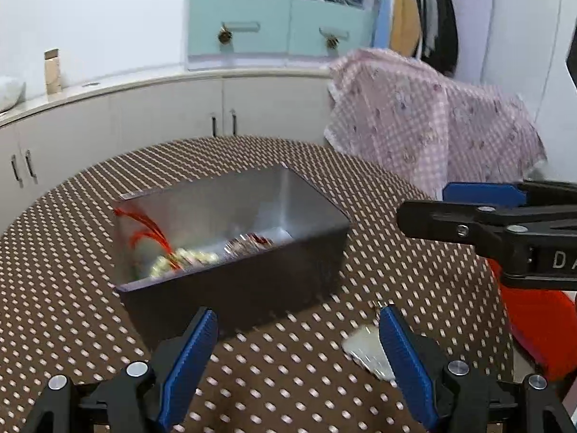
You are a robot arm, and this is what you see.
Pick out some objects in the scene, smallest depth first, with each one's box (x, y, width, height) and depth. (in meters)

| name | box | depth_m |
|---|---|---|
| dark gray open box | [112, 166, 239, 184] | 0.174 |
| small silver packet | [342, 325, 53, 57] | 0.176 |
| pink checkered cloth | [325, 49, 221, 150] | 0.714 |
| white cabinet | [111, 79, 112, 74] | 0.787 |
| white cabinet | [223, 76, 108, 68] | 0.998 |

